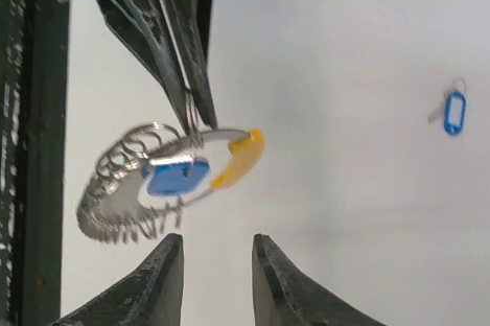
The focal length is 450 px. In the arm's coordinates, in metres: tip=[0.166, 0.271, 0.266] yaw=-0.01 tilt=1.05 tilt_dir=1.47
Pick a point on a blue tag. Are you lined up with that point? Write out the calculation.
Blue tag: pixel (177, 179)
Where the gripper would land if lowered vertically: (170, 256)
Error right in the image ≈ -0.011 m
Error up in the image ≈ 0.026 m
Image right, in the arm's axes = (cos(yaw), sin(yaw)) = (cos(-0.01), sin(-0.01)) = (1.000, -0.010)
Image up, in the arm's axes = (-sin(yaw), cos(yaw)) = (0.010, 1.000)
Move = error right × image right + error up × image up = -0.011 × (1.000, -0.010) + 0.026 × (0.010, 1.000) = (-0.011, 0.026) m
Goal = tip + move = (0.166, 0.271) + (-0.011, 0.026) = (0.155, 0.297) m
Length of the move = √((-0.011)² + 0.026²) = 0.028 m
Lined up (within 0.02 m)? 0.028 ≥ 0.02, so no
